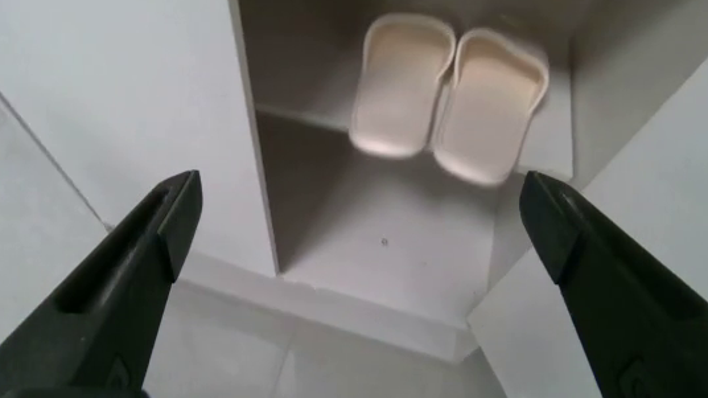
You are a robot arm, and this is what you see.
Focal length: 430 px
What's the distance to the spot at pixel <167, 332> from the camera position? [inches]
25.8 in
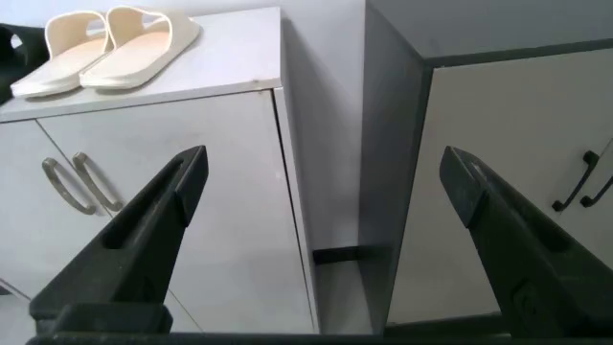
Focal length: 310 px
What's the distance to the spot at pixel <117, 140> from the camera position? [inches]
15.8 in
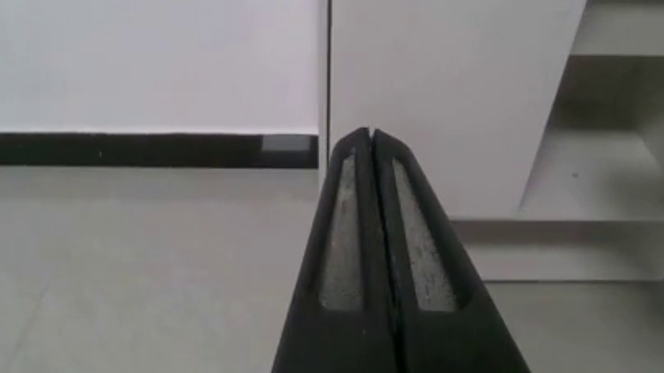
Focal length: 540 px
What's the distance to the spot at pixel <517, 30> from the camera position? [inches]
22.1 in
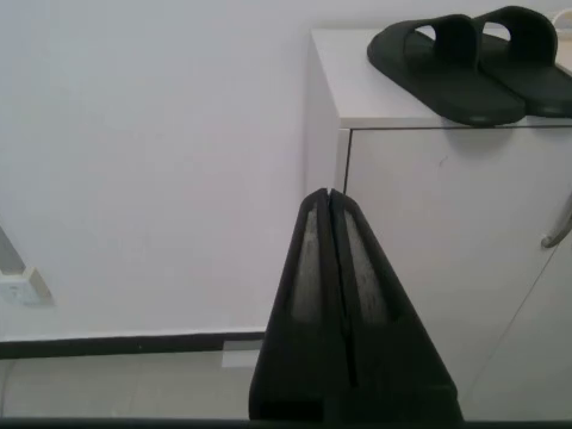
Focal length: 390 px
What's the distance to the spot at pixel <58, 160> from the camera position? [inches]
26.4 in
